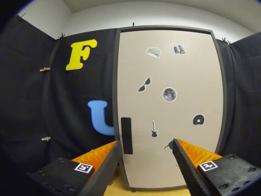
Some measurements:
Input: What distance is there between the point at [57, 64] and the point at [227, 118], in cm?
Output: 169.5cm
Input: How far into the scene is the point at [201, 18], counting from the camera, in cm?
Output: 72.9cm
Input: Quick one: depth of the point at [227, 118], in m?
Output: 0.653m
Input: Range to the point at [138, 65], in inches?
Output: 12.7in
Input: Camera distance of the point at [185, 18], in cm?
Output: 76.7cm
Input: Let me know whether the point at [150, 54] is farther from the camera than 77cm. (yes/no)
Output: no
